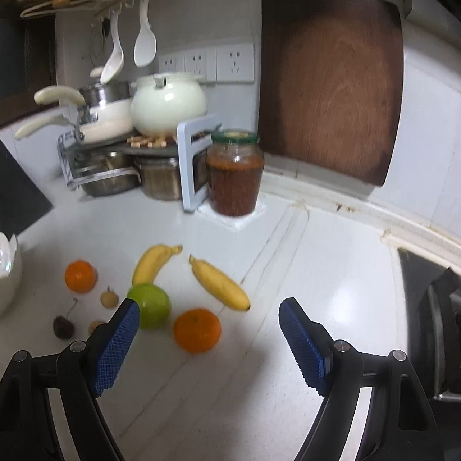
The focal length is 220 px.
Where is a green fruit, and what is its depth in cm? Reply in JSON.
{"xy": [154, 304], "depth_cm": 21.3}
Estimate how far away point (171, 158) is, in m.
0.391
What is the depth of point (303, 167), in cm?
42.4
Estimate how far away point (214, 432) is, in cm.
14.3
